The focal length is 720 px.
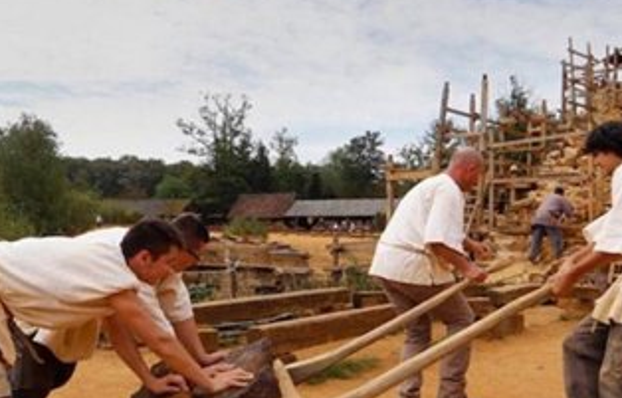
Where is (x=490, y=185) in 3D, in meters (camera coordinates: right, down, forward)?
(4.21, -0.33, 16.59)

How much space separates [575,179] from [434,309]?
10936mm

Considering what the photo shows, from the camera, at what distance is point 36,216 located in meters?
22.9

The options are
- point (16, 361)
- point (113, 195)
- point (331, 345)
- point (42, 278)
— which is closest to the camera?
point (42, 278)

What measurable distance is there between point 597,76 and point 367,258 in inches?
408

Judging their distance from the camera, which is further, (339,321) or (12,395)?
(339,321)

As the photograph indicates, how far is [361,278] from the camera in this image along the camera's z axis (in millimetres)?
12767

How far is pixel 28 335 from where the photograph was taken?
365 cm

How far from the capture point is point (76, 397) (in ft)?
18.0

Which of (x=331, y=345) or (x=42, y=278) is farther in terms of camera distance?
(x=331, y=345)

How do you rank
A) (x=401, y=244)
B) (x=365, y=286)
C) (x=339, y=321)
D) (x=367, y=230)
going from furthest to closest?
(x=367, y=230) → (x=365, y=286) → (x=339, y=321) → (x=401, y=244)

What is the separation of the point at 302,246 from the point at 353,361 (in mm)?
20395

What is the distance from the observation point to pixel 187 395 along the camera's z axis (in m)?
3.07

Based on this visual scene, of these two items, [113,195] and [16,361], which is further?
[113,195]

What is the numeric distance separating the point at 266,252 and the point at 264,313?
7510mm

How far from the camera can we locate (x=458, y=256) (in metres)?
4.21

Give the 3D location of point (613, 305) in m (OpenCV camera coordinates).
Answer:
(1.36, 0.48, 3.16)

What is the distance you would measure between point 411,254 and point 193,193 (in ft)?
144

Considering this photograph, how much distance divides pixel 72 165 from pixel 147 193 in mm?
8662

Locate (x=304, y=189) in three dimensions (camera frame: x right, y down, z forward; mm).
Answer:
(-400, -742, 51702)

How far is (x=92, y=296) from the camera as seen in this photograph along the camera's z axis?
2.95 metres

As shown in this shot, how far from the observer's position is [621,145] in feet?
10.8

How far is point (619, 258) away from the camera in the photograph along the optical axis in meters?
3.10
